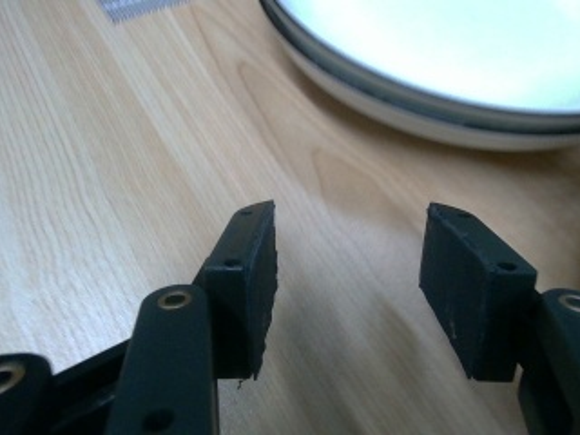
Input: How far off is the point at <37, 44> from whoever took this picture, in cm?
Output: Approximately 18.2 centimetres.
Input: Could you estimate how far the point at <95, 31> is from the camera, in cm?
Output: Roughly 18.7 centimetres.
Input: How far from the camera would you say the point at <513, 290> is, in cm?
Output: The camera is 6.7 centimetres from the point at <513, 290>.
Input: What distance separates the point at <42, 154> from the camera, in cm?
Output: Maybe 14.9 centimetres.
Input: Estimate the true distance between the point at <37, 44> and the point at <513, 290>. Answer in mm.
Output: Roughly 212 millimetres in a straight line.
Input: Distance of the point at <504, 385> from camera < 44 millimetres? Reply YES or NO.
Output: NO.
